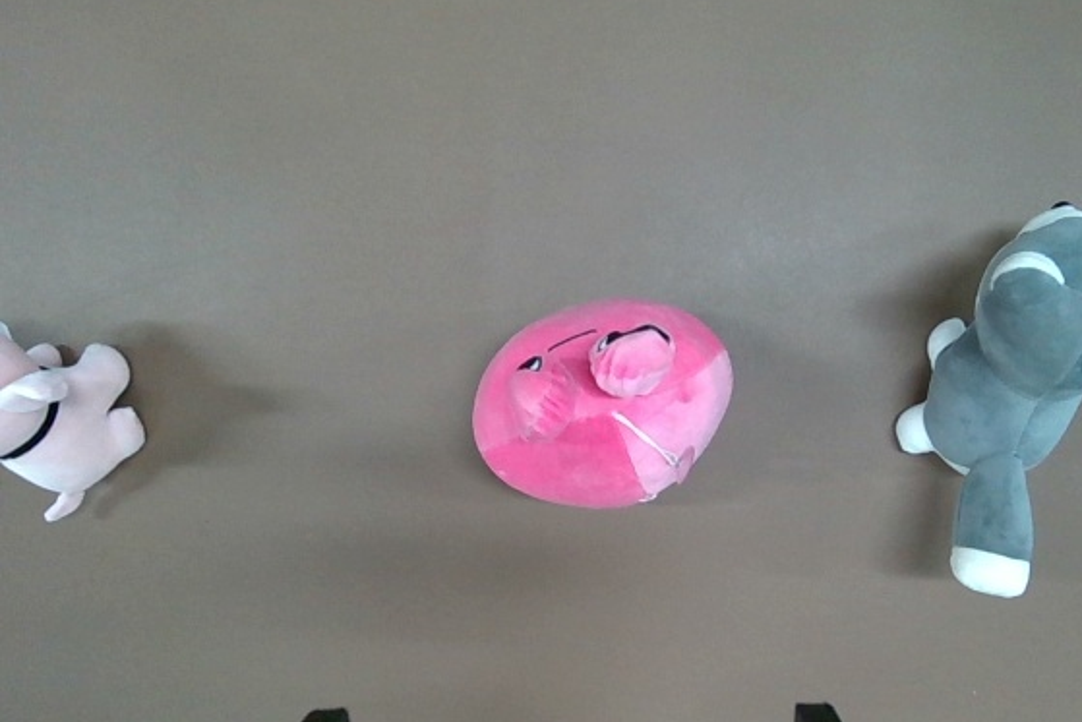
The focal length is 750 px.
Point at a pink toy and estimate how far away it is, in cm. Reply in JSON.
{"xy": [601, 403], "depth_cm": 46.8}
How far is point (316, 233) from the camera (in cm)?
60.5
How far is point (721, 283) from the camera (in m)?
0.602
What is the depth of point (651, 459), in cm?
49.6
